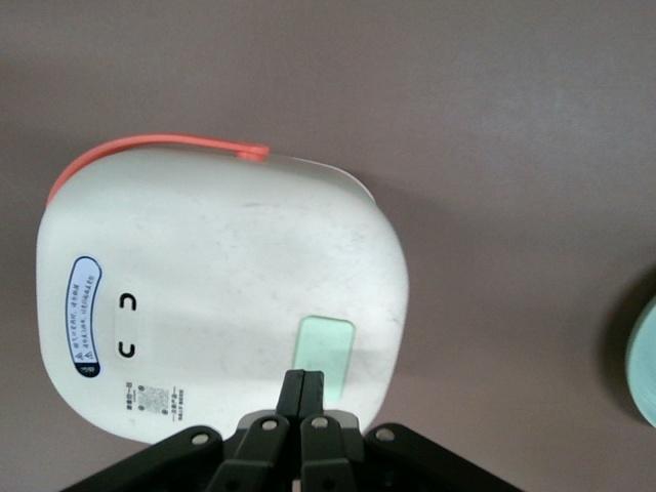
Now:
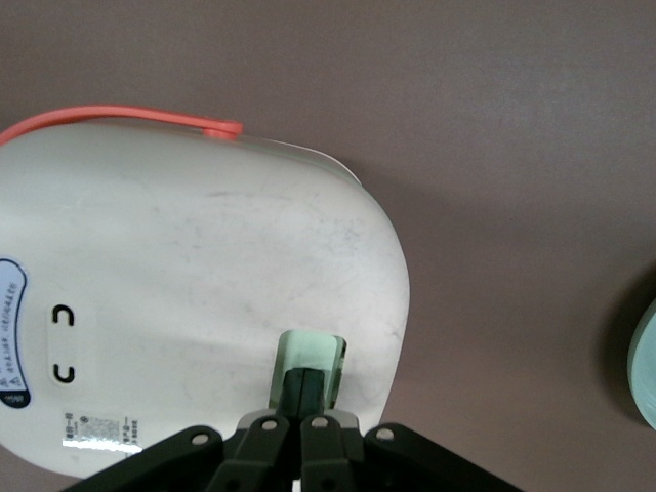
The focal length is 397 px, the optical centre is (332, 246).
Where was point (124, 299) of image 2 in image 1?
[176, 289]
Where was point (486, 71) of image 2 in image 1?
[484, 93]
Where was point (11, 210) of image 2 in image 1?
[93, 218]
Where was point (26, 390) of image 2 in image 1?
[96, 362]
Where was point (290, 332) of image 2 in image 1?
[308, 317]
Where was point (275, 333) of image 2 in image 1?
[295, 317]
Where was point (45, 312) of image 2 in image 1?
[114, 299]
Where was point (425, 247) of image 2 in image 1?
[431, 252]
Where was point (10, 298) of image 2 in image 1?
[88, 288]
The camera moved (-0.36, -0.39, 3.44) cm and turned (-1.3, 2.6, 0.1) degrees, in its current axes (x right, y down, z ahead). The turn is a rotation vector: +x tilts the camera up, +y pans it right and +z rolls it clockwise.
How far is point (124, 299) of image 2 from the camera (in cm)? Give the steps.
Same point in image 1: (176, 289)
Lens distortion: small
Corrected for the turn = (176, 289) rotated by (1.3, -2.6, -0.1) degrees = (155, 281)
Parallax in x = 155 - 124 = 31 px
Pixels from centre = 155 - 332 = -177 px
Depth = (focal length * move right - pixels from centre * move ahead) / parallax = (397 * (-0.36) - (-177) * 3.44) / 31 = (-142.92 - (-608.88)) / 31 = 465.96 / 31 = 15.0 cm
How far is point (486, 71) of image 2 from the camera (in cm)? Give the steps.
Same point in image 1: (484, 93)
Lens distortion: small
Corrected for the turn = (484, 93) rotated by (1.3, -2.6, -0.1) degrees = (465, 85)
Parallax in x = 465 - 486 = -21 px
Pixels from centre = 465 - 332 = 133 px
Depth = (focal length * move right - pixels from centre * move ahead) / parallax = (397 * (-0.36) - 133 * 3.44) / (-21) = (-142.92 - 457.52) / (-21) = -600.44 / (-21) = 28.6 cm
